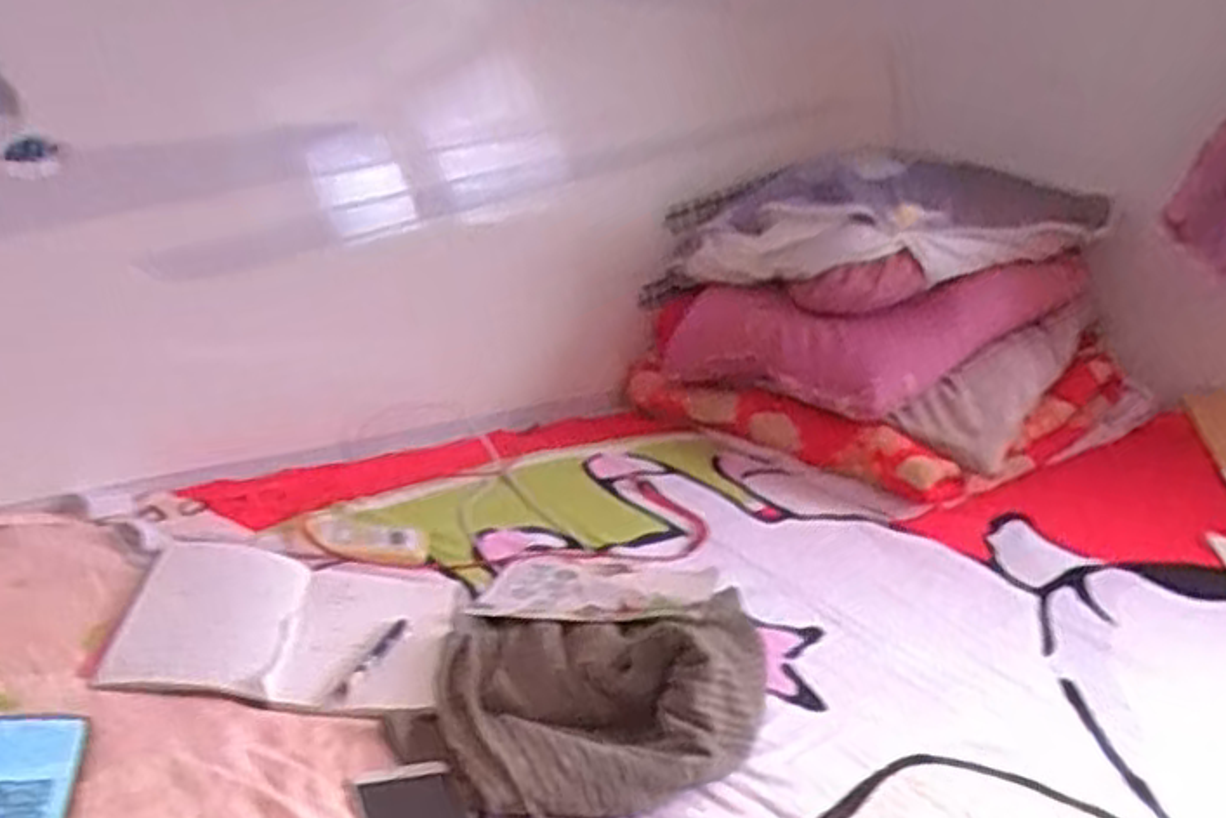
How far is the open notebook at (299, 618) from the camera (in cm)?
95.4
